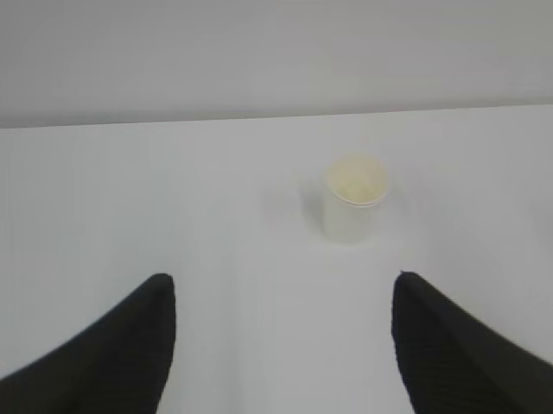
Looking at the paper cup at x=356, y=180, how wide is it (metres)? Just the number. 0.059
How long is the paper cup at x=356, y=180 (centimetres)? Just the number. 9.8
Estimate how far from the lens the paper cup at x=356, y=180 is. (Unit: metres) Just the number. 0.460
